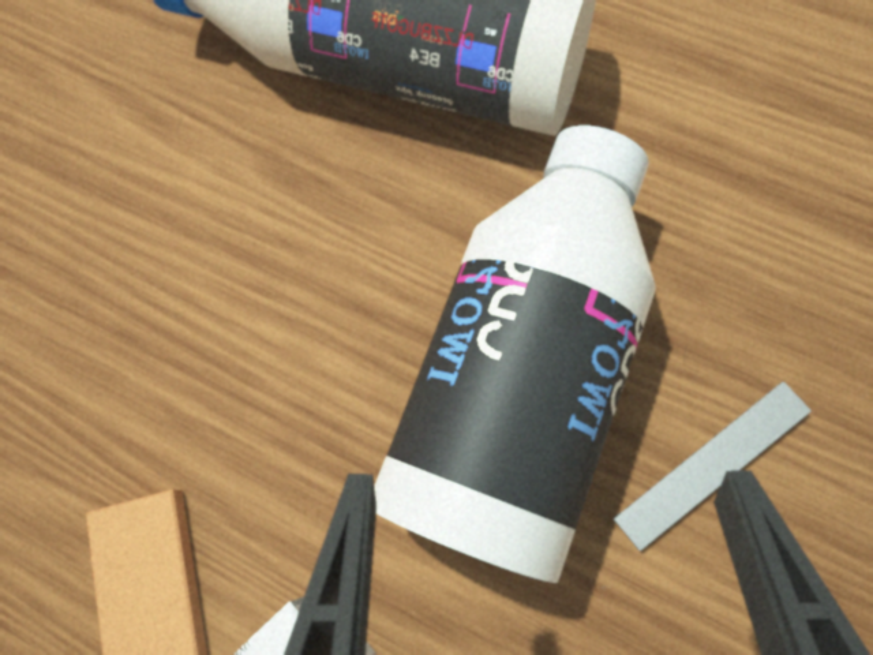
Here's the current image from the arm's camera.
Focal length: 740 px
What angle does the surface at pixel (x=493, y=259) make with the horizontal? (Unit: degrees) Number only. 35
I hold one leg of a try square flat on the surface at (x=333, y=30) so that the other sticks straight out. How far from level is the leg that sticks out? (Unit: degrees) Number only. 40
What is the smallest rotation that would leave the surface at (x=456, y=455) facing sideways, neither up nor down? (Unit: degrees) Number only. 76
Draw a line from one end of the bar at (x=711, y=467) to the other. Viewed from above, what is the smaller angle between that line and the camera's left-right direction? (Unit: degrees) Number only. 38
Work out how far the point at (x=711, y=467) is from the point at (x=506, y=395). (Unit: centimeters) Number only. 8
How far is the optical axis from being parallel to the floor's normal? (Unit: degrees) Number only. 16
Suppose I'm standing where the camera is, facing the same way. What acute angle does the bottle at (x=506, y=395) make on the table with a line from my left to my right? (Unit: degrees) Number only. 69
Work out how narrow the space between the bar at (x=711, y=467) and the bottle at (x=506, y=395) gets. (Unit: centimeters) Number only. 2
